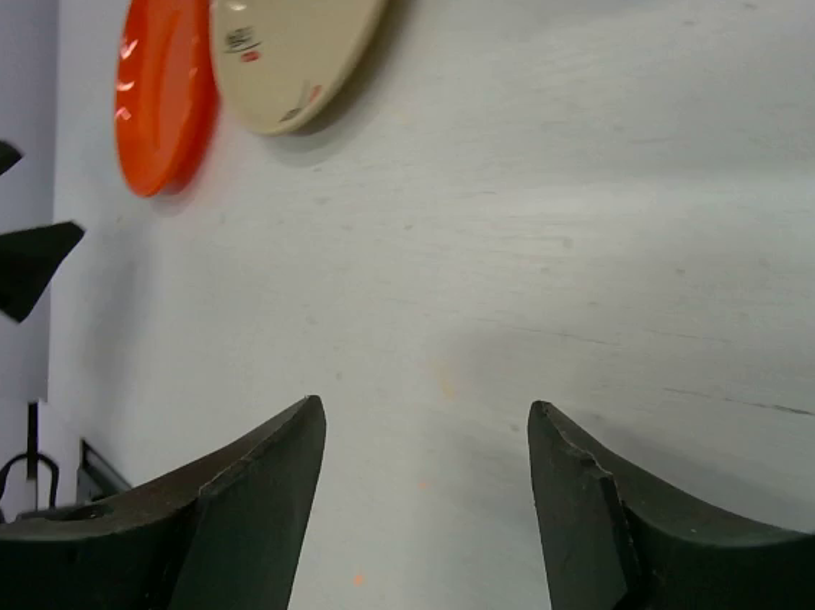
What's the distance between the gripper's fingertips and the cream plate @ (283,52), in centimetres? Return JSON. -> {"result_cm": 22.0}
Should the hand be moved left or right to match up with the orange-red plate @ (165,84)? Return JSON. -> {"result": "left"}
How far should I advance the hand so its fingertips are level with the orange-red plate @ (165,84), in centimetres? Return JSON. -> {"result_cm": 31.3}
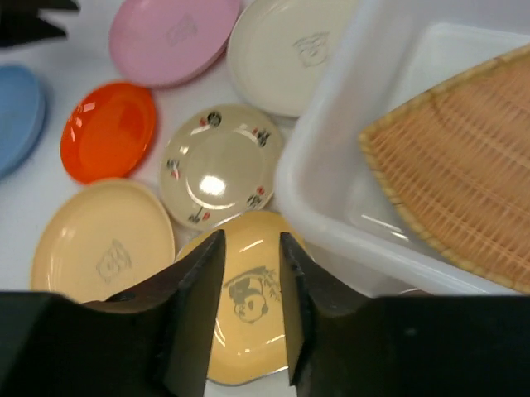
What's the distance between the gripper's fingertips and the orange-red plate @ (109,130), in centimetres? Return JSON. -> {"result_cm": 37.4}
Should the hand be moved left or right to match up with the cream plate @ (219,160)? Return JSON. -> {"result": "left"}
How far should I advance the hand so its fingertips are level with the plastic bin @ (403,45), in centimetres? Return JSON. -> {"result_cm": 25.0}
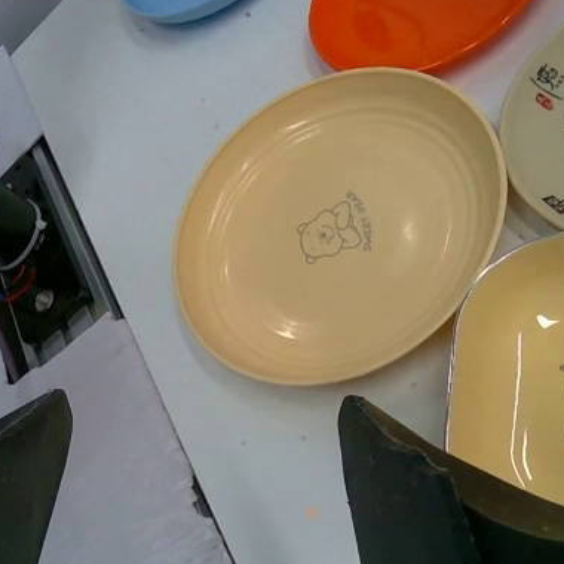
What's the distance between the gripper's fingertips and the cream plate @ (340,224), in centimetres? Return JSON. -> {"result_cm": 23.2}
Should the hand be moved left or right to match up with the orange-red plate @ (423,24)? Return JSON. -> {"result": "right"}
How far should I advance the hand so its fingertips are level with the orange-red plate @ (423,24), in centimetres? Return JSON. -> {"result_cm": 30.3}
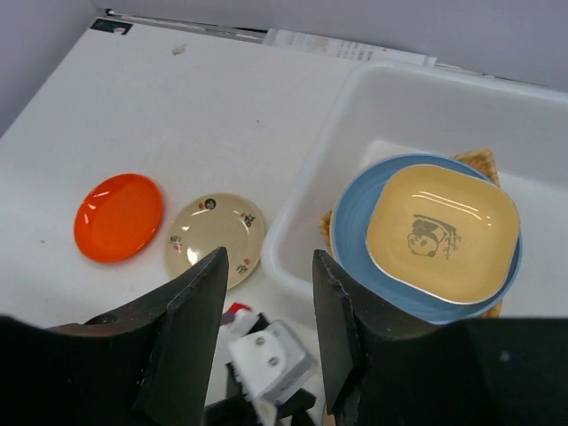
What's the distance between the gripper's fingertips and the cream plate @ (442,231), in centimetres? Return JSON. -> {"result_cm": 29.2}
